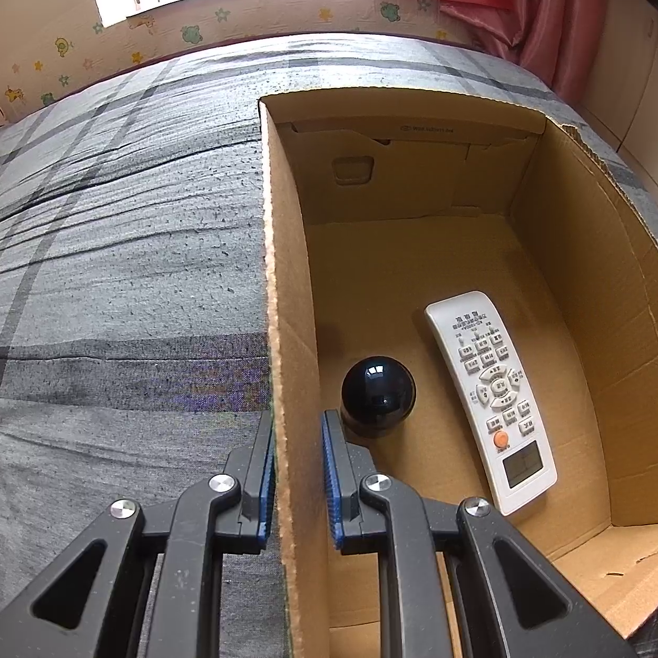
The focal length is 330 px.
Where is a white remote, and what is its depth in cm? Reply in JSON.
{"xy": [473, 337], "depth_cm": 17.0}
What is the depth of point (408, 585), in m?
0.046
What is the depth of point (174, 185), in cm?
30.1
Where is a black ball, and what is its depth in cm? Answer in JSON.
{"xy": [379, 390], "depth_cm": 14.8}
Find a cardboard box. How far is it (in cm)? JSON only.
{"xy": [402, 200], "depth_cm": 23.2}
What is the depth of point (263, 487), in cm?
7.9
